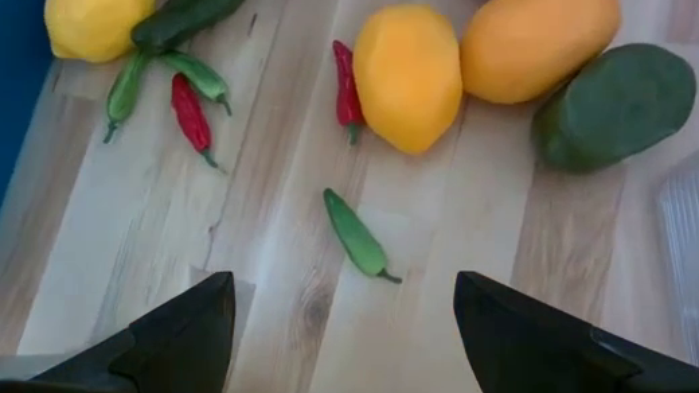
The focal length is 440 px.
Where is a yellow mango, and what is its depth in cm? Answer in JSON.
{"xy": [406, 76], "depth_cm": 20.7}
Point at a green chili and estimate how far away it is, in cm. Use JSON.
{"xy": [356, 234], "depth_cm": 23.3}
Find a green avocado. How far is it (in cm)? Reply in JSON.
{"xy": [610, 106], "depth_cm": 19.5}
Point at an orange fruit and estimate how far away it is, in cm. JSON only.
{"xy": [538, 32], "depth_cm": 19.9}
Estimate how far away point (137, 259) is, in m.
0.26
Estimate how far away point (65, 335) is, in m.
0.26
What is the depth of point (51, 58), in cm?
28.8
